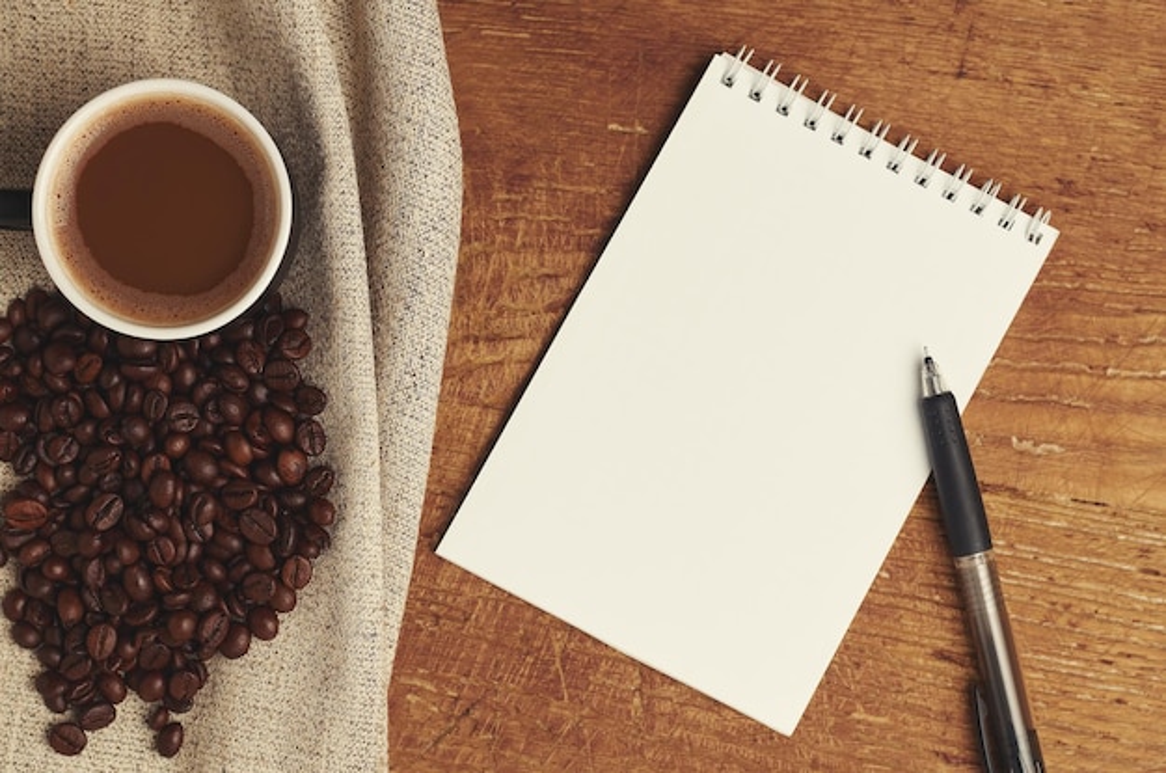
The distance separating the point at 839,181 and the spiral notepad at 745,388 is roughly 5.8 centimetres.
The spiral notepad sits 49.0 centimetres from the camera.
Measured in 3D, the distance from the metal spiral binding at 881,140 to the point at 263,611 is 19.3 centimetres.
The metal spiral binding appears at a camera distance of 48.7 centimetres.
